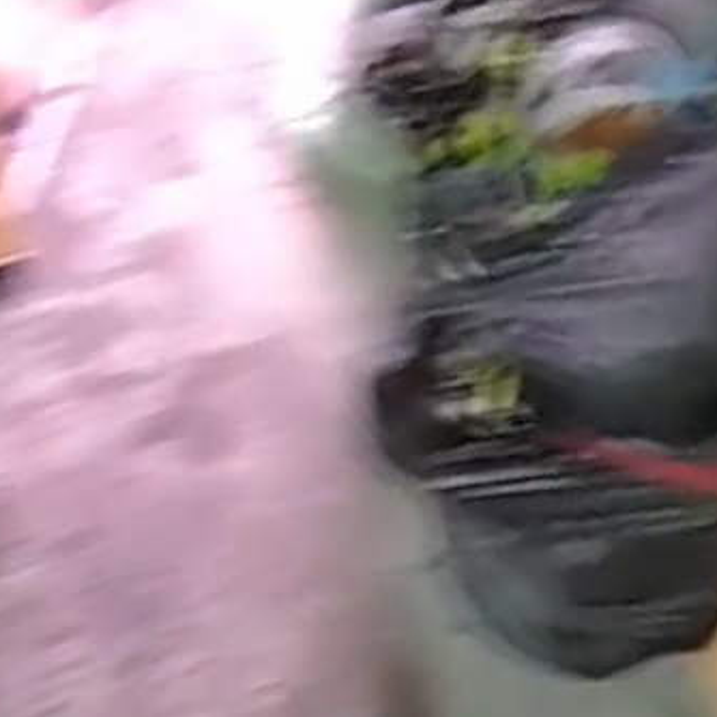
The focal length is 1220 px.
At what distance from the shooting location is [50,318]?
1.87 m

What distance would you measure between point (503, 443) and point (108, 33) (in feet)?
3.93

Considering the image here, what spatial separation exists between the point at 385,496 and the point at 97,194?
0.94 metres

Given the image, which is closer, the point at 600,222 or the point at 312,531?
the point at 600,222

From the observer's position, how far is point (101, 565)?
5.396ft

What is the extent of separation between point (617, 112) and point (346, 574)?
69.4 centimetres

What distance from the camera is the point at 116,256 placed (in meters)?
1.99

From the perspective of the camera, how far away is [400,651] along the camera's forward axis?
5.257 feet

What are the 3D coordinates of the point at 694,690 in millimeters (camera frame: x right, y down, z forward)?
(415, 410, 1486)

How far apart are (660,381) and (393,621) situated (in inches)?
18.99

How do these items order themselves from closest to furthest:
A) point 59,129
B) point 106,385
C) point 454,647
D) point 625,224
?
point 625,224 < point 454,647 < point 106,385 < point 59,129

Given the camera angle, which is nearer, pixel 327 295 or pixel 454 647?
pixel 454 647

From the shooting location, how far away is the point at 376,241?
1939 mm

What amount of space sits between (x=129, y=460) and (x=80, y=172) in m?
0.72

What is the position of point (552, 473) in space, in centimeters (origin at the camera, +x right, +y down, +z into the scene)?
(23.1, 13.7, 144.5)

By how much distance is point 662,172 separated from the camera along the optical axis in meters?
1.43

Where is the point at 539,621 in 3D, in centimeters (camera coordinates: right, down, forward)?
(23.8, 34.5, 158.6)

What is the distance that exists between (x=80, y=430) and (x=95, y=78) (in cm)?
73.6

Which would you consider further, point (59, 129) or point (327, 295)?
point (59, 129)

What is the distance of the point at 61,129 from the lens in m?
2.20

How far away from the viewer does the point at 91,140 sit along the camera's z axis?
2215mm

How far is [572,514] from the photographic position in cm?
142.0

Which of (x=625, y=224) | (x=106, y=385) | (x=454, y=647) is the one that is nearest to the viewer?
(x=625, y=224)
